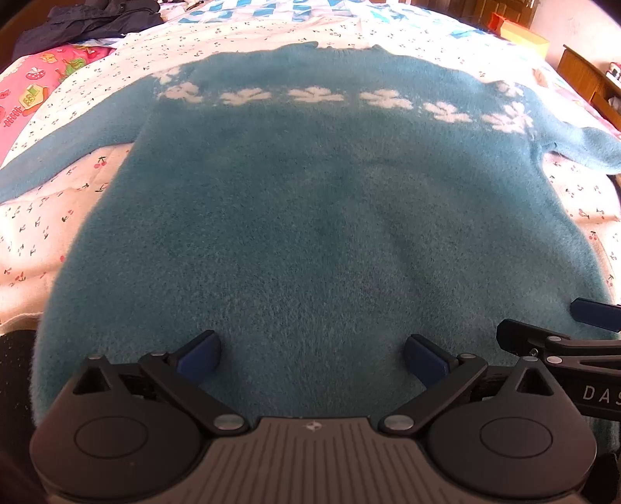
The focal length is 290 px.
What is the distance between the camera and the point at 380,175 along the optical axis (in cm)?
19.6

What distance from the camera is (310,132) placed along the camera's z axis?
0.217 m

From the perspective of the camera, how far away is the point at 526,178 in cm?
22.1

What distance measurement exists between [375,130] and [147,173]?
0.187 m

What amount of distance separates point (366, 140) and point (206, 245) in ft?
0.495

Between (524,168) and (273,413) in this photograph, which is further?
(524,168)

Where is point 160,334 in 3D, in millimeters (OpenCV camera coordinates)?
(-77, 32, 129)

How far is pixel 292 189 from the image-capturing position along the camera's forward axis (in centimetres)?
18.1

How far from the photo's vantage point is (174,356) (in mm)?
93

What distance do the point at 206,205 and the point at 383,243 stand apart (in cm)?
11.0

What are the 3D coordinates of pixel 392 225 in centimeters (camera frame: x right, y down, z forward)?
(4.9, -2.8, 17.4)

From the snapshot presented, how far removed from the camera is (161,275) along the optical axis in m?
0.143

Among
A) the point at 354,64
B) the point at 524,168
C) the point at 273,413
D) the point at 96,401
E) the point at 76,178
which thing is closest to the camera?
the point at 96,401

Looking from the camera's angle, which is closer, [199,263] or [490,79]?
[199,263]

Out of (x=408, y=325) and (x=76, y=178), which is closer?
(x=408, y=325)

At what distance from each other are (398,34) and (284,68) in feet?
0.959

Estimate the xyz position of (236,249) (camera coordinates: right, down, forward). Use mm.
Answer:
(-43, -12, 157)

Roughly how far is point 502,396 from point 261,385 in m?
0.101

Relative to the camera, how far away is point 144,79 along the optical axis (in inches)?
10.78

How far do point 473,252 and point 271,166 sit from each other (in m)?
0.149

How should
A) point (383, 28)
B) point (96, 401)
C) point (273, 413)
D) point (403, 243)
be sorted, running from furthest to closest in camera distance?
point (383, 28)
point (403, 243)
point (273, 413)
point (96, 401)

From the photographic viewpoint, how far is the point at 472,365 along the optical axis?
0.265 feet

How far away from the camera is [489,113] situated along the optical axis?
26.3 cm
